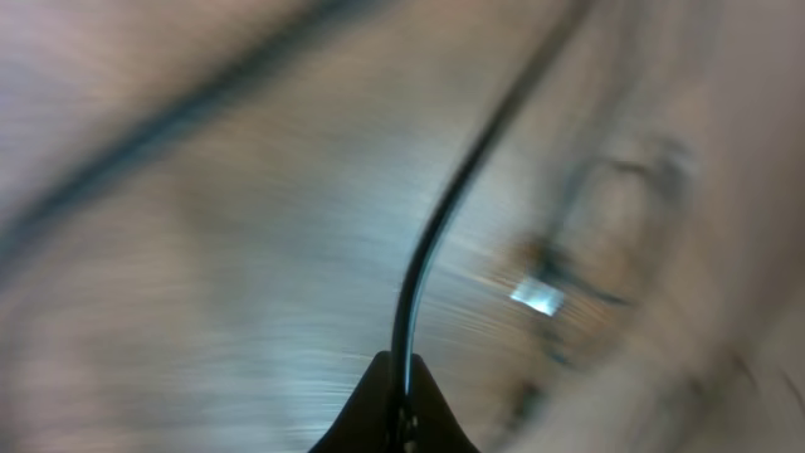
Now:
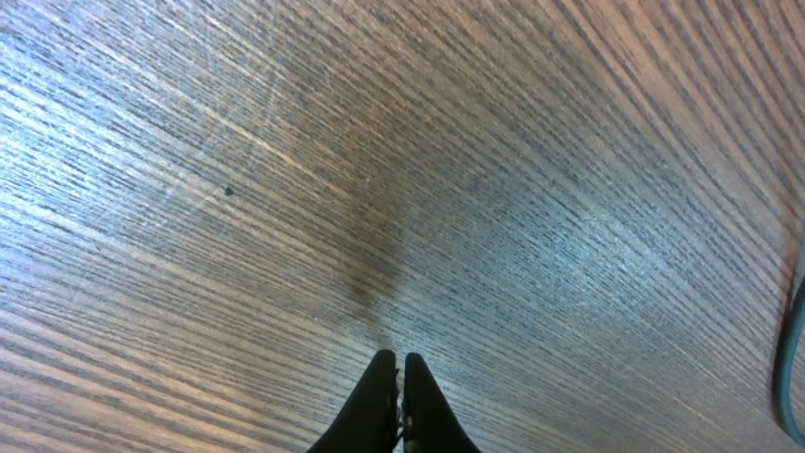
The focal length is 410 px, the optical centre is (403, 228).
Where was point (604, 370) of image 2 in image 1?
[176, 346]
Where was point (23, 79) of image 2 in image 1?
out of view
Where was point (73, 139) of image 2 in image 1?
out of view
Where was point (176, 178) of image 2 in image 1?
out of view
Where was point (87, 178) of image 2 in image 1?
out of view
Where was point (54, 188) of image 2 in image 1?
out of view
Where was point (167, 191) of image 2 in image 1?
out of view
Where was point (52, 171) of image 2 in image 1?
out of view
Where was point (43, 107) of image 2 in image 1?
out of view
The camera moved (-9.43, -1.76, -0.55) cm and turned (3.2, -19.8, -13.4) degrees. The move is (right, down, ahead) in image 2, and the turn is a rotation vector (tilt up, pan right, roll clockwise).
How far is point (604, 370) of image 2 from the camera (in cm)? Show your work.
Same point in image 1: (176, 346)
Lens distortion: small
Without the rotation = (176, 346) rotated by (-3.2, 19.8, 13.4) degrees = (314, 320)
Shift in x = 314 - 604 = -290 px
Pixels from centre = 314 - 403 = -89 px
Depth = (focal length * move right - pixels from centre * move ahead) / shift = (410 * (-9.43) - (-89) * (-0.55)) / (-290) = (-3866.3 - 48.95) / (-290) = -3915.25 / (-290) = 13.5 cm
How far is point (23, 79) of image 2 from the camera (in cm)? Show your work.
Same point in image 1: out of view, so can't triangulate
Depth by eye ~ 7.0 cm
